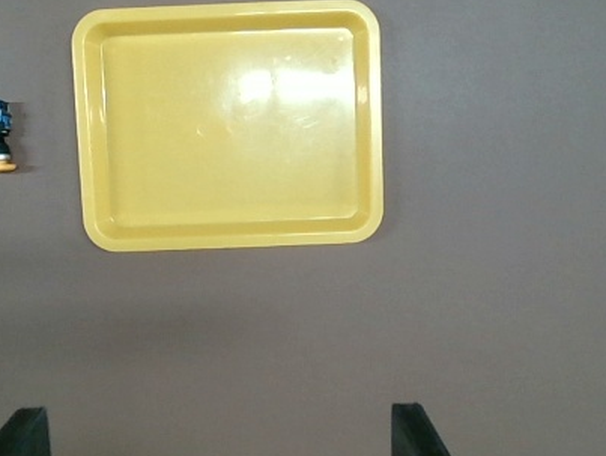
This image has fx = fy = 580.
[request] Find the depth of point [292, 202]. Give it in meters.
[reply] 0.668 m
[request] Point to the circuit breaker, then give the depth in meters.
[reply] This photo doesn't show any circuit breaker.
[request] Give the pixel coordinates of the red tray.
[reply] I'd need a view that shows the red tray, and this one doesn't.
[request] How far away does point [513, 297] sit from the point where this was shot (meters)?
[reply] 0.698 m
